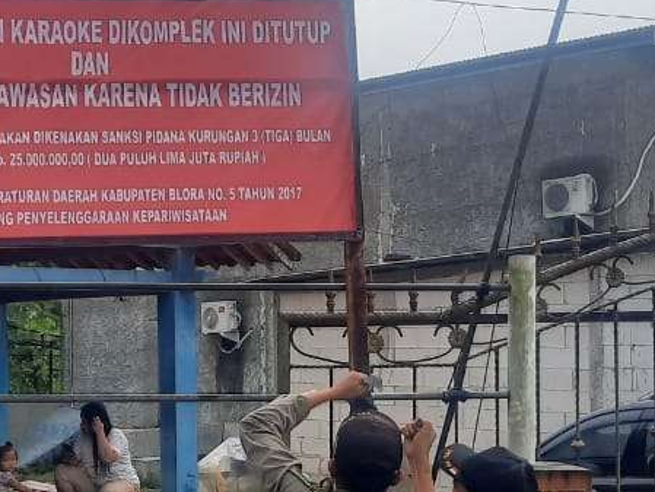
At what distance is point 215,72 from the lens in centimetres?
400

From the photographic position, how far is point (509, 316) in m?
4.14

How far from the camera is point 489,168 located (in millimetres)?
19764

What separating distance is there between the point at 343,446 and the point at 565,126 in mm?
16322

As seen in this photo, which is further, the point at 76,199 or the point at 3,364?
the point at 3,364

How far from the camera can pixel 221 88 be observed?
4006 mm

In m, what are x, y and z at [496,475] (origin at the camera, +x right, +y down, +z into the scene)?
(0.45, 0.61, 3.38)

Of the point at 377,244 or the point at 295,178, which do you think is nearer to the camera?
the point at 295,178

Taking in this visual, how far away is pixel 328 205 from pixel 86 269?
593cm

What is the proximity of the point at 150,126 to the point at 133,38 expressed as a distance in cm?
27

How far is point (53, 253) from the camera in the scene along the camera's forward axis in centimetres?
986

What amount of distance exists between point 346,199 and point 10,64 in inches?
43.5

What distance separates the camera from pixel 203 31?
4010 mm

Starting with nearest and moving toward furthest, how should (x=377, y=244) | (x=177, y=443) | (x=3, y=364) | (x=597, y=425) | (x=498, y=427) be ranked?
(x=498, y=427) < (x=597, y=425) < (x=177, y=443) < (x=3, y=364) < (x=377, y=244)

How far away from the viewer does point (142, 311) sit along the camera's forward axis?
61.8 feet

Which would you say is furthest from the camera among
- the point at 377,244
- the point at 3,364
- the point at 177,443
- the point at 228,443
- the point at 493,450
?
the point at 377,244

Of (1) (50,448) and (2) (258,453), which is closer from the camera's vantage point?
(2) (258,453)

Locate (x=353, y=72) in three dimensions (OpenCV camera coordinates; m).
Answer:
(0.08, -0.55, 4.13)

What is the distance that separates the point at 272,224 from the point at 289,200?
98 millimetres

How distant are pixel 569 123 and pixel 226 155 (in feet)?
51.4

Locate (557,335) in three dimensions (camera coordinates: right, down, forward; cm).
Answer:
(195, 77, 1103)

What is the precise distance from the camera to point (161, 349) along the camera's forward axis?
1029 cm

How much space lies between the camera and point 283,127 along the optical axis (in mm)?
4053
